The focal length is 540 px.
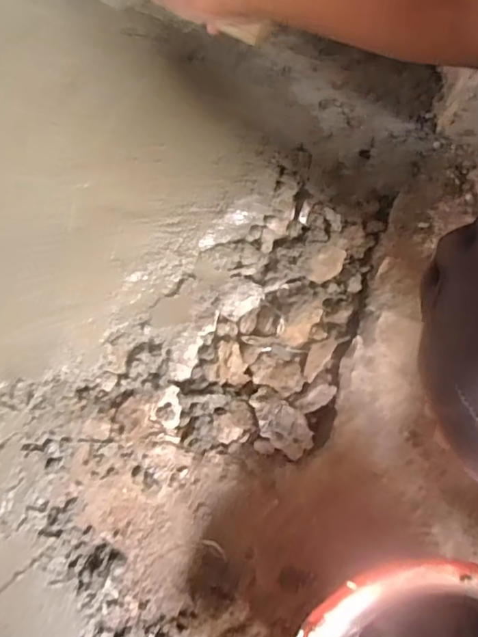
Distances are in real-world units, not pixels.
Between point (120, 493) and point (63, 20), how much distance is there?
0.570 metres

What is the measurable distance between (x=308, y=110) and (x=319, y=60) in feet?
0.263

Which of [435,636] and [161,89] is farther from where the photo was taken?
[161,89]

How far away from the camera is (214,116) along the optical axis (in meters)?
0.644

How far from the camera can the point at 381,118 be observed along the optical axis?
0.641 metres

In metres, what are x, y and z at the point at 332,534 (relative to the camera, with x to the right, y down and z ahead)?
(0.097, 0.210, 0.604)

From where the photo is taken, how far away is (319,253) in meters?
0.643

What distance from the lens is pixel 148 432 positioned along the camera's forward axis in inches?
24.30

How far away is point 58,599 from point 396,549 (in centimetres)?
32.9

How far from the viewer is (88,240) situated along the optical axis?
616 mm

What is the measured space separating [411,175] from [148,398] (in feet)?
1.332

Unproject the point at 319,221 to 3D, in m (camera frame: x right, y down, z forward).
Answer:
(0.098, -0.120, 0.636)

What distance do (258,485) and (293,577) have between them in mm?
88

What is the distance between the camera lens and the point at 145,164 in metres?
0.635

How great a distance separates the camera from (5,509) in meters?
0.588

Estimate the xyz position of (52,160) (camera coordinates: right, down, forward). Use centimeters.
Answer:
(-22.1, -19.2, 63.1)

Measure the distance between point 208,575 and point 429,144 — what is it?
1.760 feet

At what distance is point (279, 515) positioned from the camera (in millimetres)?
609

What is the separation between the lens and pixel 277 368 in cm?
64.2

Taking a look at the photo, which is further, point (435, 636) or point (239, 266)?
point (239, 266)

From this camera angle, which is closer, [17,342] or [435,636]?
[435,636]
